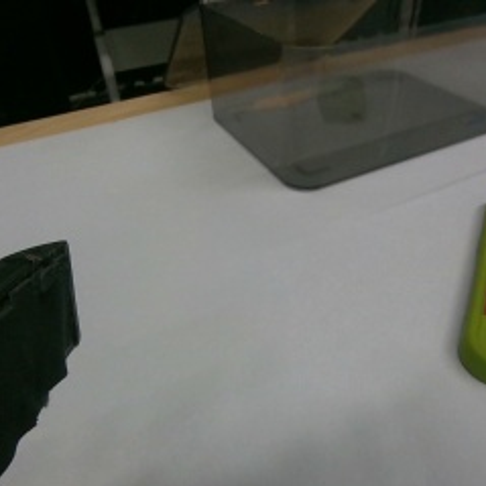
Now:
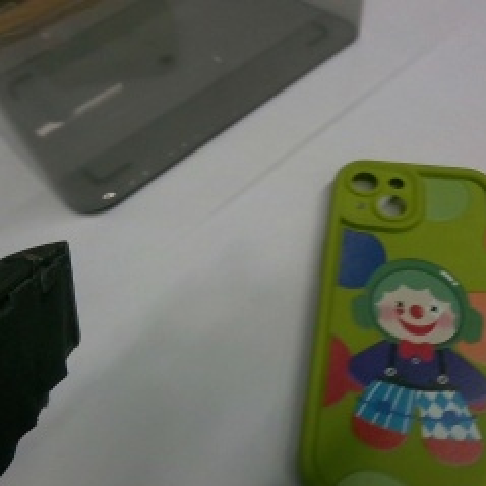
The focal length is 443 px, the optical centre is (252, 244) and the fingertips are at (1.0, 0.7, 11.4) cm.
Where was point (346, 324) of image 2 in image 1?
out of view
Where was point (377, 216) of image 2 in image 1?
out of view
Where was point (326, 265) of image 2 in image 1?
[484, 241]
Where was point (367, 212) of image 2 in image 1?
out of view
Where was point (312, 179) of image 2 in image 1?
[470, 200]
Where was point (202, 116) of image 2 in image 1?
[384, 150]
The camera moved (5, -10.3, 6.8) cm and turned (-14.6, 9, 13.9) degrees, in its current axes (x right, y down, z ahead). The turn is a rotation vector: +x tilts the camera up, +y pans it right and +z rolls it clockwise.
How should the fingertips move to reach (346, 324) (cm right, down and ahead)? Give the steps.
Same point in image 1: out of view, so can't triangulate
Estimated depth ≈ 17.3 cm
Right of the camera = (x - centre x) * depth / focal length = (346 - 252) * 17.3 / 443 = 3.7 cm
Down from the camera = (y - centre y) * depth / focal length = (324 - 244) * 17.3 / 443 = 3.1 cm
Offset = (right, down, depth) - fingertips = (3.7, 3.1, 17.3) - (1.0, 0.7, 11.4) = (2.7, 2.4, 5.9) cm
Between the fingers? no
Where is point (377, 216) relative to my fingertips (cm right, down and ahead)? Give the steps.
Same point in image 1: out of view, so can't triangulate
Estimated depth ≈ 19.8 cm
Right of the camera = (x - centre x) * depth / focal length = (377 - 252) * 19.8 / 443 = 5.6 cm
Down from the camera = (y - centre y) * depth / focal length = (216 - 244) * 19.8 / 443 = -1.3 cm
Offset = (right, down, depth) - fingertips = (5.6, -1.3, 19.8) - (1.0, 0.7, 11.4) = (4.6, -2.0, 8.4) cm
Between the fingers? no
